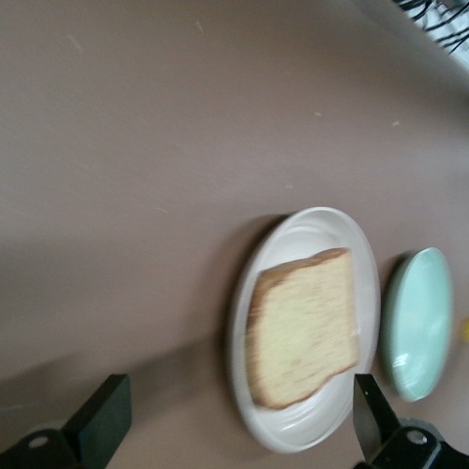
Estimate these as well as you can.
The slice @ (x=301, y=329) sideways from the fingers: how far? Use centimetres. Use signs: + is right.
Answer: +3.8
What forward advance puts the fingertips level with the slice @ (x=301, y=329)? Use centimetres.
Answer: 14.3
Looking at this frame, how far are the fingertips from the blue plate @ (x=418, y=300)? Use centimetres.
Answer: 43.7
